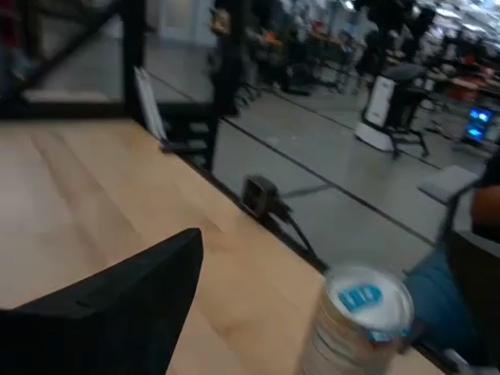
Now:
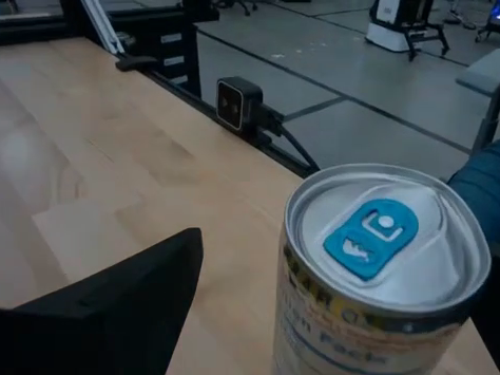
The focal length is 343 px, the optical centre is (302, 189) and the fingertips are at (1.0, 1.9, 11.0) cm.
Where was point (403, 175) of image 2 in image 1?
[379, 272]
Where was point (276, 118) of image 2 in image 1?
[286, 210]
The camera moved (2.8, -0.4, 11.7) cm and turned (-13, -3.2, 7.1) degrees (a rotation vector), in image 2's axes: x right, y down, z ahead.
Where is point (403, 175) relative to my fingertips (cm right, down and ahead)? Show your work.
Same point in image 1: (379, 272)
Lens distortion: small
Without the rotation = (379, 272) rotated by (13, 3.2, -7.1) degrees = (402, 182)
Disparity in y = 182 - 175 = 7 px, too small to triangulate
Depth ≈ 10.0 cm
Right of the camera = (x - centre x) × depth / focal length = (403 - 302) × 10.0 / 343 = 2.9 cm
Down from the camera = (y - centre y) × depth / focal length = (175 - 189) × 10.0 / 343 = -0.4 cm
From the fingertips = (right, down, depth) - fingertips = (2.9, -0.4, 10.0) - (1.0, 1.9, 11.0) = (1.9, -2.3, -1.0) cm
Between the fingers? no
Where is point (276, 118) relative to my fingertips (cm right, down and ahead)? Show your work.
Same point in image 1: (286, 210)
Lens distortion: small
Without the rotation = (286, 210) rotated by (13, 3.2, -7.1) degrees = (303, 132)
Disparity in x = 303 - 276 = 27 px
Pixels from centre = 303 - 302 = 1 px
Depth = (focal length × move right - pixels from centre × move ahead) / disparity = (343 × 2.8 - 1 × 11.7) / 27 = (960.4 - 11.7) / 27 = 948.7 / 27 = 35.1 cm
Right of the camera = (x - centre x) × depth / focal length = (276 - 302) × 35.1 / 343 = -2.7 cm
Down from the camera = (y - centre y) × depth / focal length = (118 - 189) × 35.1 / 343 = -7.3 cm
From the fingertips = (right, down, depth) - fingertips = (-2.7, -7.3, 35.1) - (1.0, 1.9, 11.0) = (-3.7, -9.2, 24.1) cm
Between the fingers? no
